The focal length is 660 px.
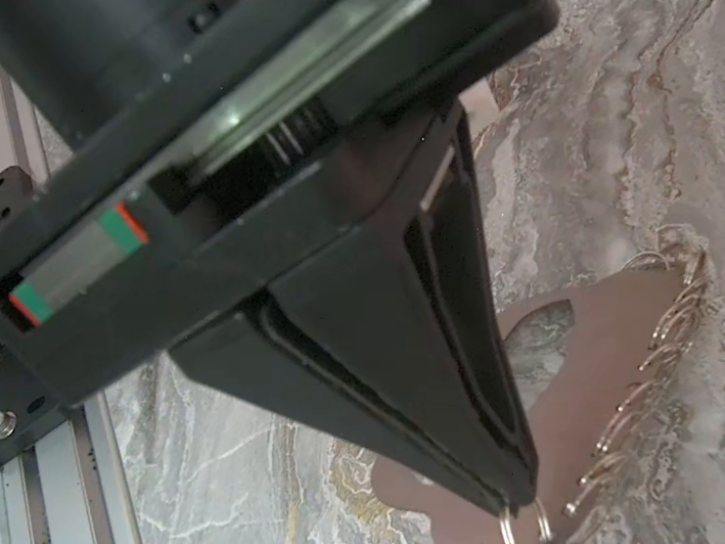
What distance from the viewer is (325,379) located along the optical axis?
10.8 centimetres

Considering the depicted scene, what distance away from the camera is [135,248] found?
0.325 ft

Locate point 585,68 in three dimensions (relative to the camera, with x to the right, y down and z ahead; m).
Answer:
(0.110, -0.091, 0.325)

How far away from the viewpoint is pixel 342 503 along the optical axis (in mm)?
254

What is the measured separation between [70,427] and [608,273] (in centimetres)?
26.4

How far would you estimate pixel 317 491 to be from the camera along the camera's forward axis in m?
0.262

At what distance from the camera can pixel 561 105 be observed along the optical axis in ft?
1.046

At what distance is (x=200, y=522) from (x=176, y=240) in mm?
212

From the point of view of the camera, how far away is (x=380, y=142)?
9.9cm

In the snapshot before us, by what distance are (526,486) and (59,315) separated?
9.3 cm

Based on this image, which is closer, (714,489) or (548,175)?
(714,489)

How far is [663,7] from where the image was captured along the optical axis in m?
0.326

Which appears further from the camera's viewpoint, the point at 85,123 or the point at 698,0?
the point at 698,0

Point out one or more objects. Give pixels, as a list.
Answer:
- silver rings (647,385)
- keyring (597,359)

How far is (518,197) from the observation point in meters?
0.299

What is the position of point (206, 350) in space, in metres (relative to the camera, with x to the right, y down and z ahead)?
(-0.024, 0.012, 0.106)

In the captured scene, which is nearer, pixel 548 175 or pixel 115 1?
pixel 115 1

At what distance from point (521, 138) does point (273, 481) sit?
7.34 inches
